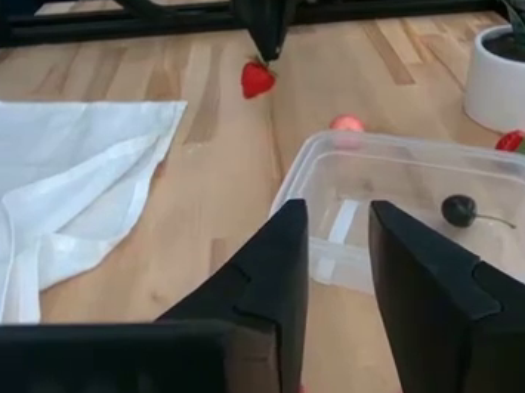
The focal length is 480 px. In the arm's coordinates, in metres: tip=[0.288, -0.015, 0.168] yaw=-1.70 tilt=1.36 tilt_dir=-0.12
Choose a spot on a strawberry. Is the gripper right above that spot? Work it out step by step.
Strawberry: pixel (521, 142)
Going straight down, the gripper lands: below the picture
Offset right in the picture ≈ 0.167 m
Offset up in the picture ≈ 0.255 m
Picture right, in the arm's axes = (cos(yaw), sin(yaw)) = (cos(-1.70), sin(-1.70)) = (-0.129, -0.992)
Picture up, in the arm's axes = (-sin(yaw), cos(yaw)) = (0.992, -0.129)
Move = offset right × picture right + offset up × picture up = 0.167 × (-0.129, -0.992) + 0.255 × (0.992, -0.129) = (0.231, -0.199) m
Goal = tip + move = (0.288, -0.015) + (0.231, -0.199) = (0.519, -0.214) m
Length of the move = √(0.231² + (-0.199)²) = 0.305 m
Lined up (within 0.02 m)? 0.305 ≥ 0.02, so no
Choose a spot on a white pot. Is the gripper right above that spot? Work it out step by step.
White pot: pixel (521, 93)
Going straight down, the gripper lands: below the picture
Offset right in the picture ≈ 0.181 m
Offset up in the picture ≈ 0.304 m
Picture right, in the arm's axes = (cos(yaw), sin(yaw)) = (cos(-1.70), sin(-1.70)) = (-0.129, -0.992)
Picture up, in the arm's axes = (-sin(yaw), cos(yaw)) = (0.992, -0.129)
Move = offset right × picture right + offset up × picture up = 0.181 × (-0.129, -0.992) + 0.304 × (0.992, -0.129) = (0.278, -0.219) m
Goal = tip + move = (0.288, -0.015) + (0.278, -0.219) = (0.566, -0.234) m
Length of the move = √(0.278² + (-0.219)²) = 0.354 m
Lined up (within 0.02 m)? 0.354 ≥ 0.02, so no
